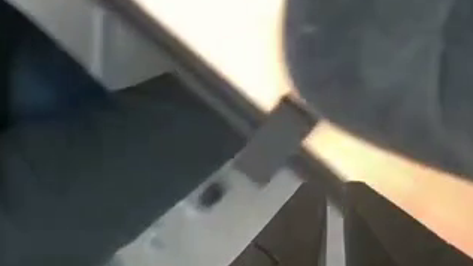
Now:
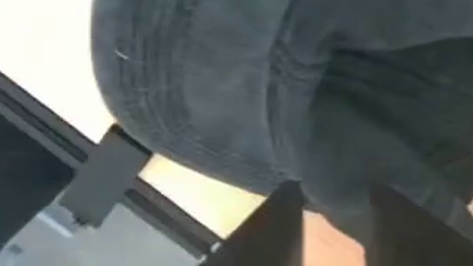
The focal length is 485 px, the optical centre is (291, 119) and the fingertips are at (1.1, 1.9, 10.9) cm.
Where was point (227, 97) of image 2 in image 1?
[401, 65]
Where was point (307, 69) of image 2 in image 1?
out of view
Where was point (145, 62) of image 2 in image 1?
[327, 35]
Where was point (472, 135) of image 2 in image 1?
out of view
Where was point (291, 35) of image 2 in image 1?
[468, 6]
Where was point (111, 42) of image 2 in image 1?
[300, 17]
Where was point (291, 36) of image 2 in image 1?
[468, 7]
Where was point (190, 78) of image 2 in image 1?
[367, 49]
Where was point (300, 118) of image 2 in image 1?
out of view
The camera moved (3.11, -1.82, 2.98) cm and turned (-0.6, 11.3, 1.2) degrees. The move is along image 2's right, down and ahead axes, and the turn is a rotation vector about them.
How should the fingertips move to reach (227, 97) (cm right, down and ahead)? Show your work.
Same point in image 1: (401, 65)
Lens distortion: small
With the camera's turn undone = (401, 65) rotated by (0.6, -11.3, -1.2) degrees = (302, 60)
Disparity in x = 302 - 227 = 75 px
Pixels from centre = 302 - 291 = 11 px
Depth = (focal length * move right - pixels from centre * move ahead) / disparity = (485 * 3.11 - 11 * 2.98) / 75 = (1508.35 - 32.78) / 75 = 1475.57 / 75 = 19.7 cm
Right of the camera = (x - centre x) * depth / focal length = (227 - 291) * 19.7 / 485 = -2.6 cm
Down from the camera = (y - centre y) * depth / focal length = (97 - 119) * 19.7 / 485 = -0.9 cm
From the fingertips = (right, down, depth) - fingertips = (-2.6, -0.9, 19.7) - (1.1, 1.9, 10.9) = (-3.7, -2.8, 8.8) cm
If I closed now, would that point be between the fingertips? no
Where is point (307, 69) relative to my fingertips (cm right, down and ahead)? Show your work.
Same point in image 1: out of view, so can't triangulate
Estimated depth ≈ 18.2 cm
Right of the camera = (x - centre x) * depth / focal length = (307 - 291) * 18.2 / 485 = 0.6 cm
Down from the camera = (y - centre y) * depth / focal length = (69 - 119) * 18.2 / 485 = -1.9 cm
From the fingertips = (right, down, depth) - fingertips = (0.6, -1.9, 18.2) - (1.1, 1.9, 10.9) = (-0.5, -3.8, 7.3) cm
If I closed now, would that point be between the fingertips? no
